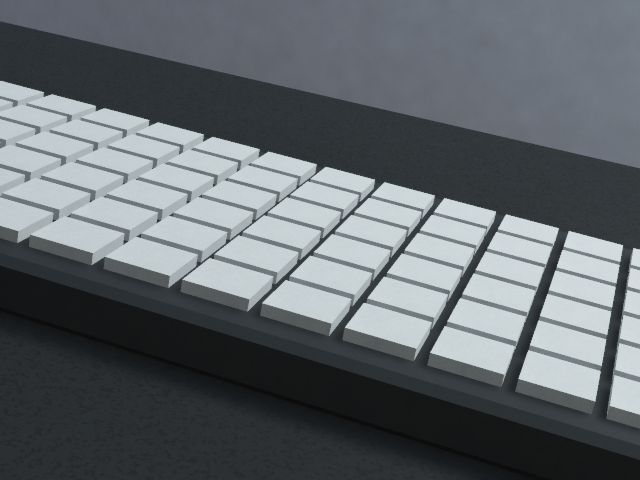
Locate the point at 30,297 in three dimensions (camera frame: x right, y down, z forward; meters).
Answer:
(-0.064, 0.013, 0.257)

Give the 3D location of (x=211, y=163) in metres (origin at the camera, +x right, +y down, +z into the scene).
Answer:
(-0.032, -0.022, 0.339)

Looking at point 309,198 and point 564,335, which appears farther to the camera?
point 309,198

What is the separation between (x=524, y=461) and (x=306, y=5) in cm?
256.3

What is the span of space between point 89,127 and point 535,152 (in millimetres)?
216

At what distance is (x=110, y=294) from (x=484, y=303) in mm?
89

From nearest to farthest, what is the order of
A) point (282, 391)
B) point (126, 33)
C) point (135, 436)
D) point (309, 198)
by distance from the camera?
1. point (135, 436)
2. point (282, 391)
3. point (309, 198)
4. point (126, 33)

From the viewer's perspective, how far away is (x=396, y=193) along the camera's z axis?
345 millimetres

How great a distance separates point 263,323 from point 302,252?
4.2 centimetres

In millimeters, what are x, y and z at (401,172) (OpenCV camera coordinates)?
(30, -25, 428)

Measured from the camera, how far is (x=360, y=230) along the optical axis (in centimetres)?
30.8

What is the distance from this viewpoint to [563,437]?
0.23m

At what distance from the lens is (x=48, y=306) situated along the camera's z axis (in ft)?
0.84

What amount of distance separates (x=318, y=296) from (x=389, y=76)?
2.42 m

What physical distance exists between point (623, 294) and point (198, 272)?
0.12m

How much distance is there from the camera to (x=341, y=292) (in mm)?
266

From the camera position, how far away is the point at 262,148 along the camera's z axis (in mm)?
425

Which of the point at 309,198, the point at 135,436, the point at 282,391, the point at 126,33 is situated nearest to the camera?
the point at 135,436

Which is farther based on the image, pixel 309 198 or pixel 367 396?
pixel 309 198

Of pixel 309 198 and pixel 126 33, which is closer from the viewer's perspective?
pixel 309 198

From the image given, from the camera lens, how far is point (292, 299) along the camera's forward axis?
0.26 meters

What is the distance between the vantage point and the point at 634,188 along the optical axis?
18.41 inches

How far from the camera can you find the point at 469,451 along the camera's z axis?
9.32 inches
